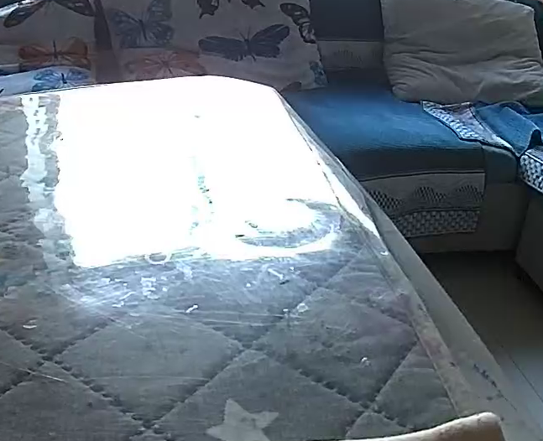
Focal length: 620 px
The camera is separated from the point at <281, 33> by 1.8 metres.
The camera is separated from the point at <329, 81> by 1.9 metres.
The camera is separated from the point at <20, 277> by 0.3 metres.
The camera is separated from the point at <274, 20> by 1.8 metres.
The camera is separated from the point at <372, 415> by 0.2 metres.
